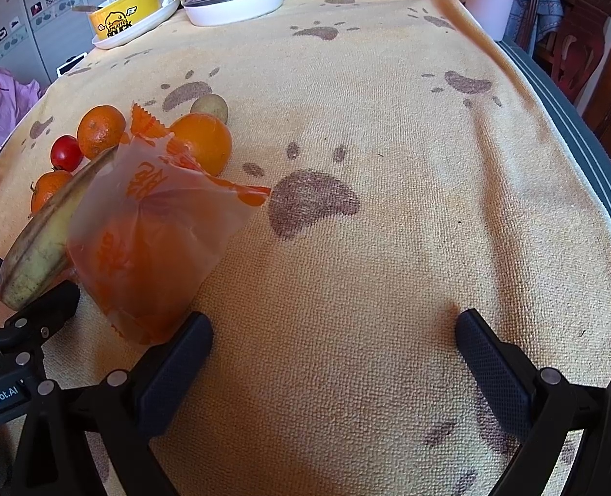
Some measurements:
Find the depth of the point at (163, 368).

Depth: 3.0 inches.

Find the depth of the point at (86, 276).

Depth: 3.4 inches.

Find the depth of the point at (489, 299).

Depth: 4.2 inches.

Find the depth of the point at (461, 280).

Depth: 4.5 inches.

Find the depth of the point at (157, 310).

Depth: 4.0 inches.

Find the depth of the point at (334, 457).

Depth: 3.4 inches.

